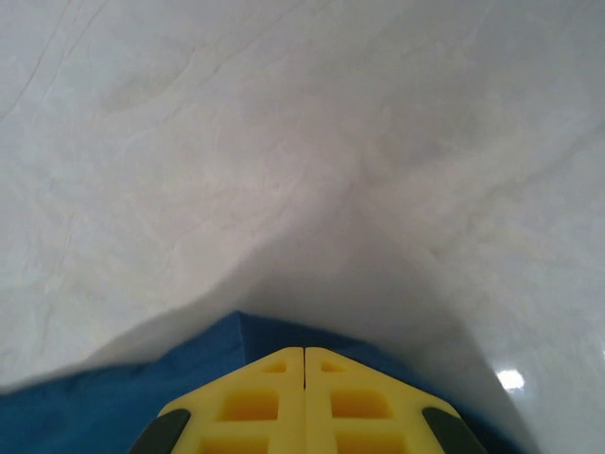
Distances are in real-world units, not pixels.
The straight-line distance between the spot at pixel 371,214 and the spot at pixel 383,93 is 40 mm.
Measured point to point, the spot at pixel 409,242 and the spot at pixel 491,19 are 71 mm apart.
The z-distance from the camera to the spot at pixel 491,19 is 104 mm.
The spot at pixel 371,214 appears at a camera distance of 131 mm.
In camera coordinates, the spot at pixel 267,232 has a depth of 146 mm.
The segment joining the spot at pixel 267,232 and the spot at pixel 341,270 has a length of 32 mm.
